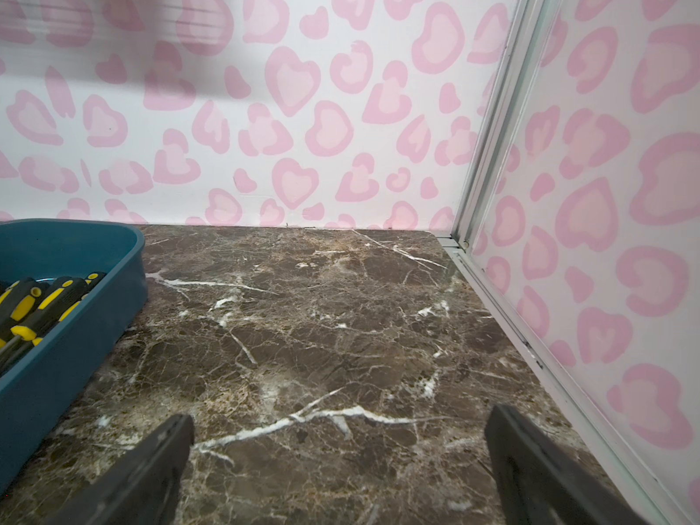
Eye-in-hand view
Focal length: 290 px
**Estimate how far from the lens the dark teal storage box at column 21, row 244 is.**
About 31.1 cm from the camera.

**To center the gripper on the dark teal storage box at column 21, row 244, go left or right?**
Left, I think.

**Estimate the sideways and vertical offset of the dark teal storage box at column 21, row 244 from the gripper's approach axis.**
Move the gripper 33.2 cm left and 3.5 cm down.

